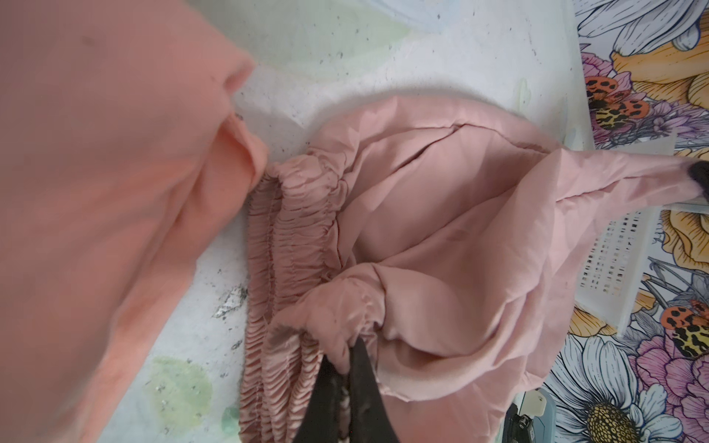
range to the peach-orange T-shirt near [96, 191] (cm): 7
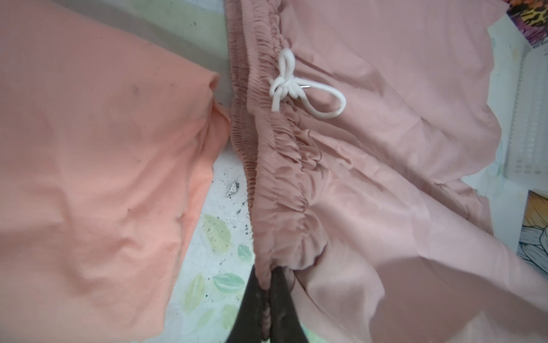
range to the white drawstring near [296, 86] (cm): 17
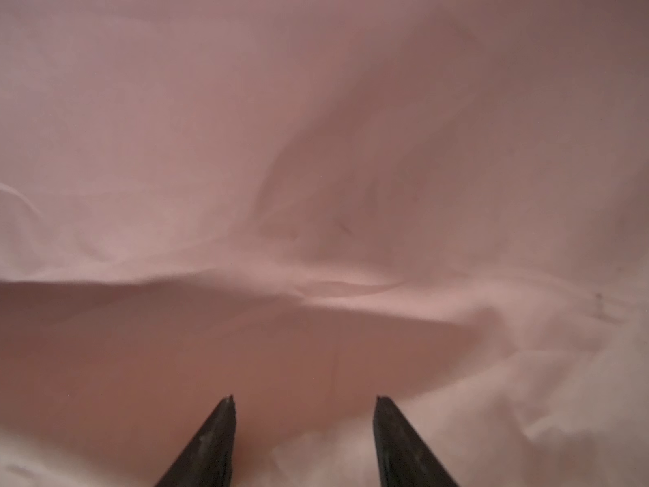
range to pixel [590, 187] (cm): 13
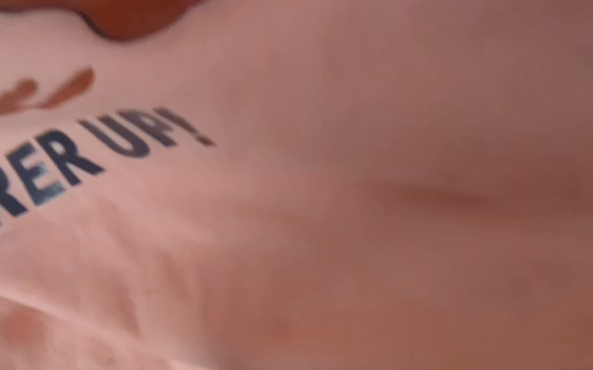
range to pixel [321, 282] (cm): 12
